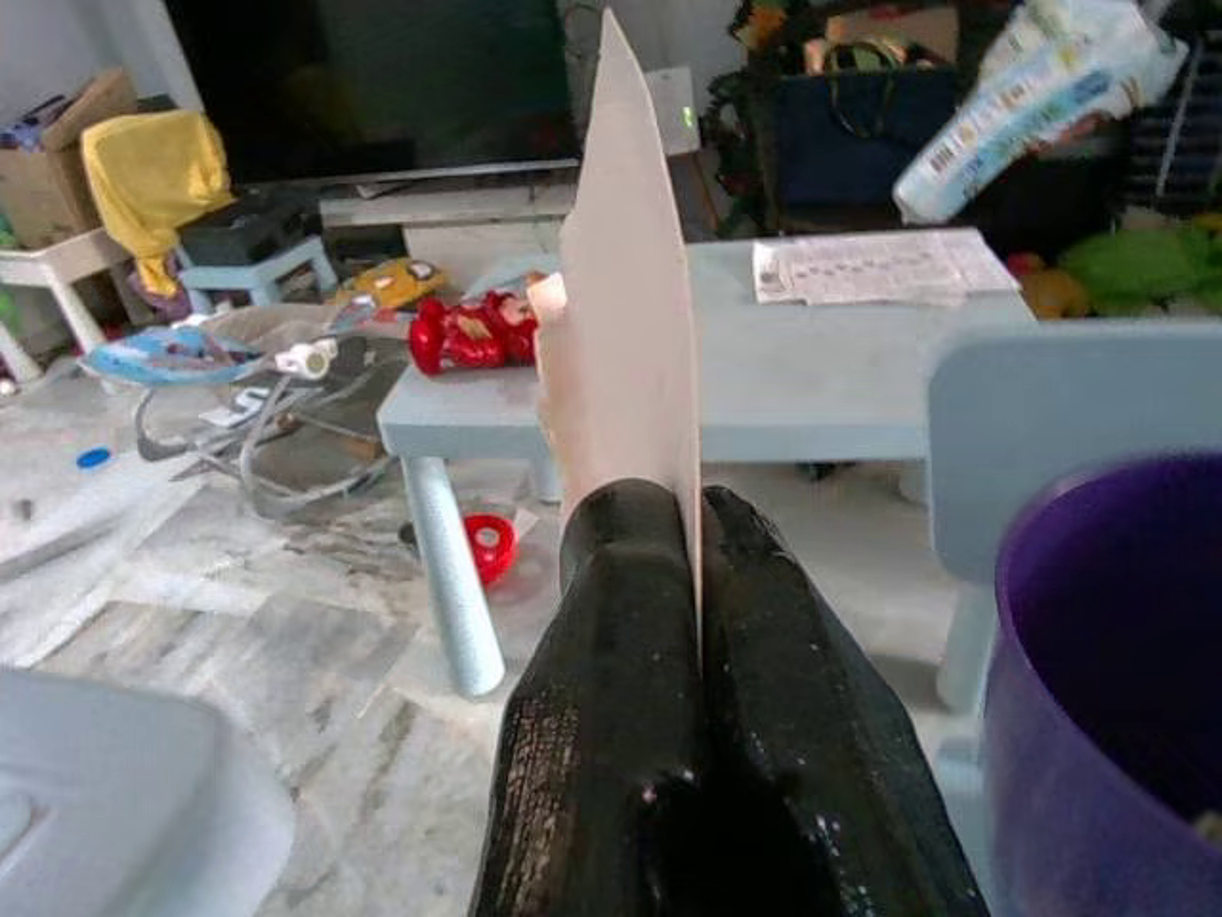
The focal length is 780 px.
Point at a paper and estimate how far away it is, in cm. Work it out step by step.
Position in the image: (940, 266)
Edge pixels: (755, 267), (1005, 267)
Span in pixels = 1005 - 755 = 250 px
True span ≈ 30.8 cm
Distance = focal length * true span / span in pixels = 780 * 30.8 / 250 = 96.1 cm
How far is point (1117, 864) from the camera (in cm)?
31.3
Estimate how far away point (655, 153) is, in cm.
9.3
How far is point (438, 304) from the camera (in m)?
0.906
